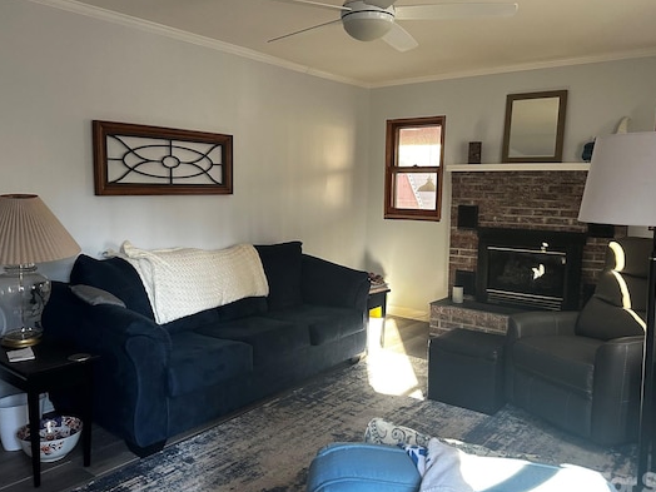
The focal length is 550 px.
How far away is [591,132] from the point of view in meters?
4.71

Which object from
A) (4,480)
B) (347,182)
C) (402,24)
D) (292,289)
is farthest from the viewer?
(347,182)

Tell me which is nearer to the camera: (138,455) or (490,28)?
(138,455)

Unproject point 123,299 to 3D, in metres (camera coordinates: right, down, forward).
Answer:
(-1.23, 0.32, 3.32)

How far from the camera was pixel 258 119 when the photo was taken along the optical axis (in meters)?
4.74

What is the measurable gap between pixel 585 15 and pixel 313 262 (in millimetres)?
2641

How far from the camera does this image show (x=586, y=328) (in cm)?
357

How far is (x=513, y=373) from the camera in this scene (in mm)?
3437

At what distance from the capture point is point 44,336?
3091 mm

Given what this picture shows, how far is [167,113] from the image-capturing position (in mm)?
3981

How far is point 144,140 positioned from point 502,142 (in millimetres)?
3197

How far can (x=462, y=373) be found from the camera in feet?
11.5

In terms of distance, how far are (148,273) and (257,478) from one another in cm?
154

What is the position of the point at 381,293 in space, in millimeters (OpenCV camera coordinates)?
(462, 414, 4817)

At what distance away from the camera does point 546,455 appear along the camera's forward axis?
295 cm

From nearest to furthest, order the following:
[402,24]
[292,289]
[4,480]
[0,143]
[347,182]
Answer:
1. [4,480]
2. [0,143]
3. [402,24]
4. [292,289]
5. [347,182]

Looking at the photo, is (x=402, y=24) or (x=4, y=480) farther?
(x=402, y=24)

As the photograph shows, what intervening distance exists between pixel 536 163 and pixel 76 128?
3.69 m

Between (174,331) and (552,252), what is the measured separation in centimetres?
325

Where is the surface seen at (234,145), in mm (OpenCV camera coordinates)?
(-769, -824, 4543)

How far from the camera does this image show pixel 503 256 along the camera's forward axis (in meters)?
5.13

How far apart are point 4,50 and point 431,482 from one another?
326 centimetres
